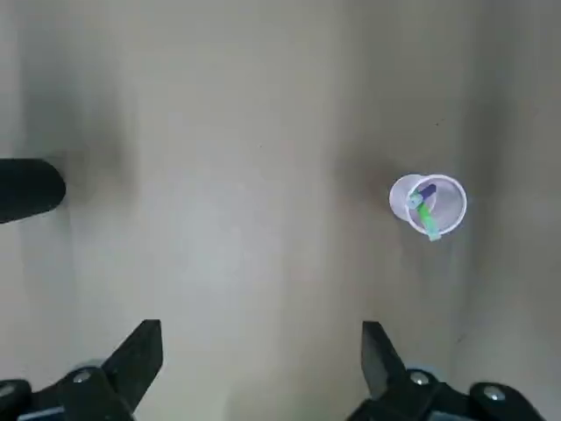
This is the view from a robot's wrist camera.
**Question:** Now find how far pixel 67,56 is from the dark vase seen at 31,188. Write numbers in words.
**Answer:** Twenty-three centimetres

**Question:** For this image, determine the depth of the dark vase seen at 31,188. Write numbers in words.
**Answer:** Fifty centimetres

**Question:** For this image, determine the depth of pixel 359,111. Write numbers in words.
**Answer:** Fifty-seven centimetres

**Question:** How much distance separates the camera from pixel 258,35? Write numbers in words.
**Answer:** Fifty-five centimetres

**Question:** What distance is pixel 67,56 from the camera at? Write numbers in words.
**Answer:** Fifty-six centimetres

**Question:** Could you estimate how far pixel 404,86 is from the camera? Write numbers in words.
**Answer:** Fifty-six centimetres

**Question:** Can you tell me which is farther away, pixel 38,352 or pixel 516,43?
**Answer:** Pixel 38,352

